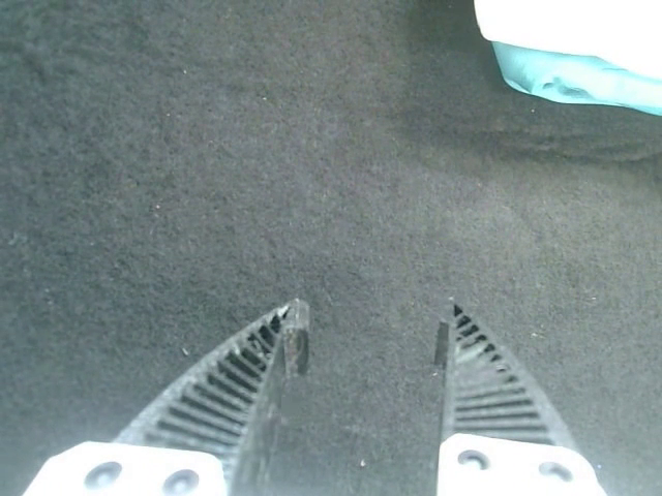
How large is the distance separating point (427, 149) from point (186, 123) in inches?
3.57

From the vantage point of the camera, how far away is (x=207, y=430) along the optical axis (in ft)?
0.284

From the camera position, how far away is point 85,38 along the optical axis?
0.178 m

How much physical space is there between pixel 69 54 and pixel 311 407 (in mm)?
155

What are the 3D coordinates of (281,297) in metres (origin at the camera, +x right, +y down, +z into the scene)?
(-0.015, 0.019, 0.158)

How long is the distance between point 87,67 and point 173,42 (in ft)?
0.107

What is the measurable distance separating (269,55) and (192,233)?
77 millimetres

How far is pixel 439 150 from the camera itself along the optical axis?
0.591 ft

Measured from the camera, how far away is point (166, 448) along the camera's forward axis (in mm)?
81

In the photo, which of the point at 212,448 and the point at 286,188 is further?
the point at 286,188

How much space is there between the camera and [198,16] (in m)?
0.186

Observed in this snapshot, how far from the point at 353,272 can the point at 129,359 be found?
3.03 inches

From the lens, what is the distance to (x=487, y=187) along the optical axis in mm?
178

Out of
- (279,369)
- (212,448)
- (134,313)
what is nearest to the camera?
(212,448)

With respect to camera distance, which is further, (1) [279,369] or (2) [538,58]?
(2) [538,58]

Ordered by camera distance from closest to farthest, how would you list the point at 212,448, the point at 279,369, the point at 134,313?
1. the point at 212,448
2. the point at 279,369
3. the point at 134,313

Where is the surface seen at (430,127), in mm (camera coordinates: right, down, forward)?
(41, -44, 183)

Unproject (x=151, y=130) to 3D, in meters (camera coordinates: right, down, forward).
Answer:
(-0.063, -0.040, 0.170)

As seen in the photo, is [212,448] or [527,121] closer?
[212,448]

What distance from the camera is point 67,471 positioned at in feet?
0.235

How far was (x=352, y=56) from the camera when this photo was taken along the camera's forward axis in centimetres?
18.8

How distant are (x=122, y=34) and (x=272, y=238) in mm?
99

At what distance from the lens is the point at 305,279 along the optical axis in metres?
0.161
